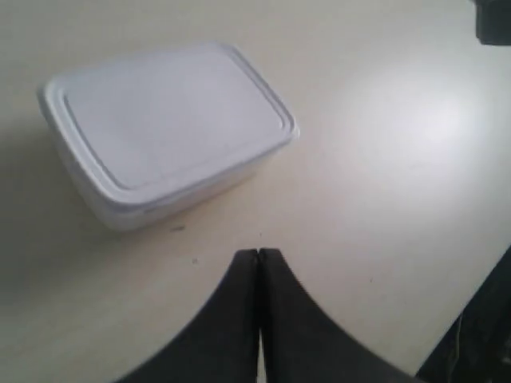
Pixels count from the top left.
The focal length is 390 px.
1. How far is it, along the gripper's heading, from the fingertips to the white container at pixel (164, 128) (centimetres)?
roughly 19.9 cm
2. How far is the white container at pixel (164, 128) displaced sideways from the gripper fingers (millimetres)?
left: 71 mm
